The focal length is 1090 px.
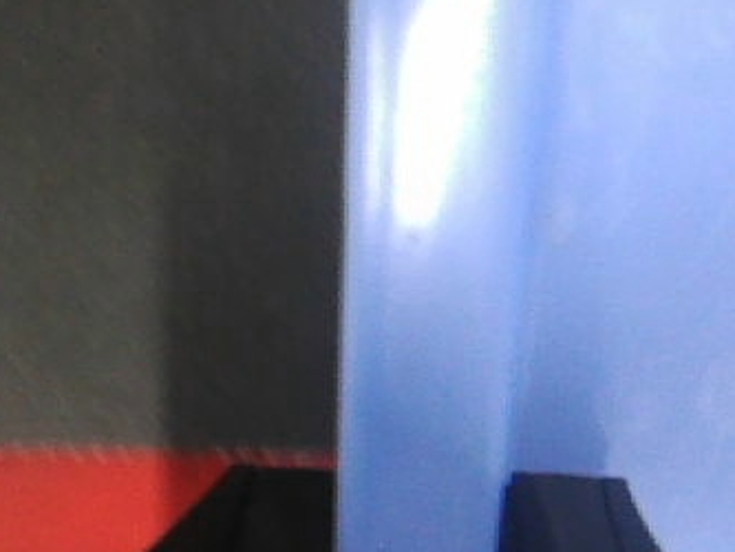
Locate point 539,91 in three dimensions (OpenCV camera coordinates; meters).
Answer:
(0.019, -0.021, 0.123)

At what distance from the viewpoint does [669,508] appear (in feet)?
0.409

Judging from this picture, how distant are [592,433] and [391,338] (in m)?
0.038

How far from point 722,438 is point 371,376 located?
48 millimetres

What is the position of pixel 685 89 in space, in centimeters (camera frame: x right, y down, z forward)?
(3.2, -1.9, 11.0)

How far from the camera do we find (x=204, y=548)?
9.1 centimetres

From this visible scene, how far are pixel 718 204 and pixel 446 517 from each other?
45mm

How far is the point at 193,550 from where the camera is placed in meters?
0.090

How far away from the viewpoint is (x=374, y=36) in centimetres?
8.9

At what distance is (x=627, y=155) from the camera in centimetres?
11.2

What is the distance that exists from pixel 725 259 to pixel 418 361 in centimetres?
4.0

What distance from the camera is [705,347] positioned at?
11.8 centimetres

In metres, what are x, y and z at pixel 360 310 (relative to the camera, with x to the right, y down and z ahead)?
(-0.001, 0.003, 0.095)

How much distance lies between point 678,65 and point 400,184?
3.6 cm

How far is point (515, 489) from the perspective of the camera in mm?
106

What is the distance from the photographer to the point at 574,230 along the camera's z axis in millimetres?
116

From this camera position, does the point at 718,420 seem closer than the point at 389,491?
No

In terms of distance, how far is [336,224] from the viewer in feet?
0.563

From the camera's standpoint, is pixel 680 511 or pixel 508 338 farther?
pixel 680 511
